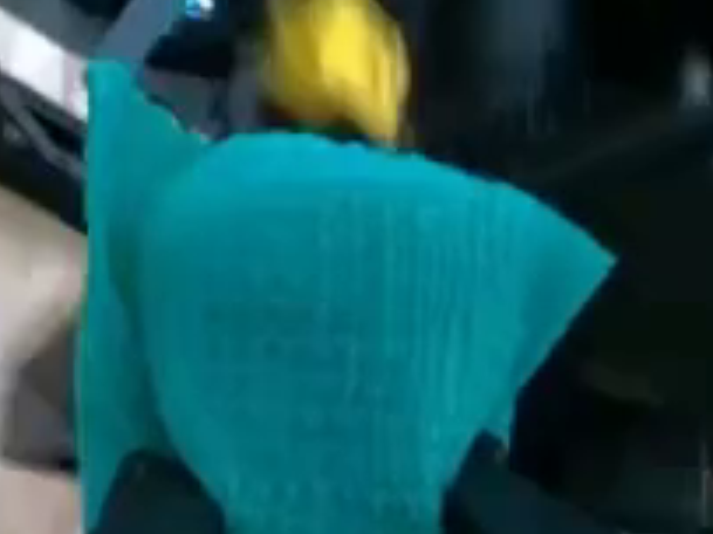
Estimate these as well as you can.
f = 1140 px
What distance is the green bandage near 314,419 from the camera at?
9.1 centimeters.
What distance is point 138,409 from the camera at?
9.8 centimeters.
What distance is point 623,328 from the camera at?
17.6 centimeters.
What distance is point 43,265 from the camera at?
52.7 centimeters.
